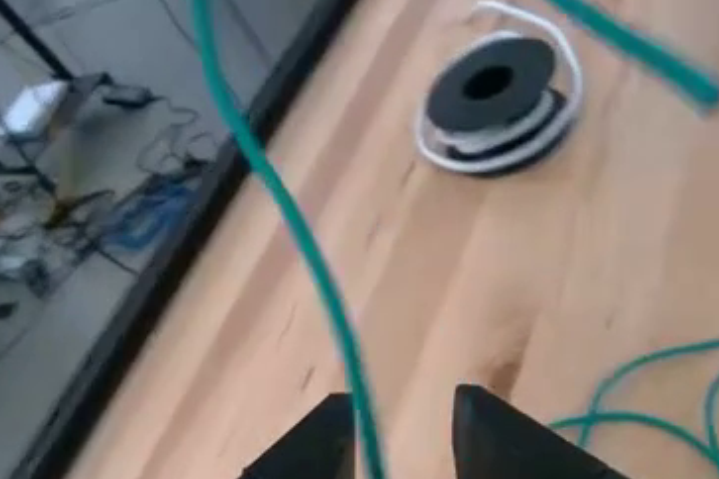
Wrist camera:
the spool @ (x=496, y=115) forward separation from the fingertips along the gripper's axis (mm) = 220
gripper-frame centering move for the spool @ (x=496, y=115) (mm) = 58 to the right and 40 up
